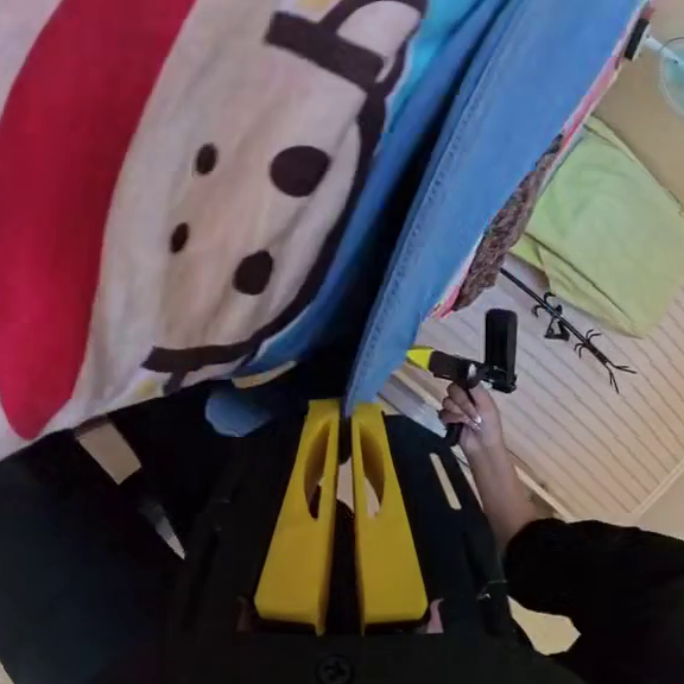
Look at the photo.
1. From where this photo was taken, how far away is pixel (625, 280)? No need to be exact.
Roughly 129 cm
2. Pixel (643, 436) is less than 80 cm from camera, true?
Nope
3. Now determine: pixel (581, 282) or pixel (588, 441), which is farther from the camera?
Pixel (588, 441)
4. At what distance from the camera does pixel (619, 442) appear? No need to be exact.
Roughly 156 cm
